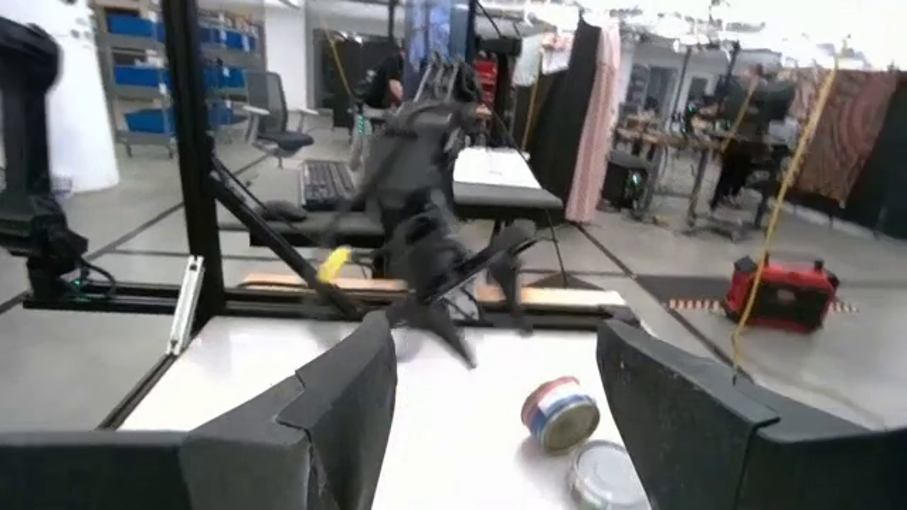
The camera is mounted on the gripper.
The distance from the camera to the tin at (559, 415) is 49.8 cm.
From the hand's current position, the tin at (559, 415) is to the right.
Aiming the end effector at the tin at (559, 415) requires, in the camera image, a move down.
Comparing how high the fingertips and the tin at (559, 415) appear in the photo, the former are higher.
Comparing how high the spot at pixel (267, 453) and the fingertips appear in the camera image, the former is lower.
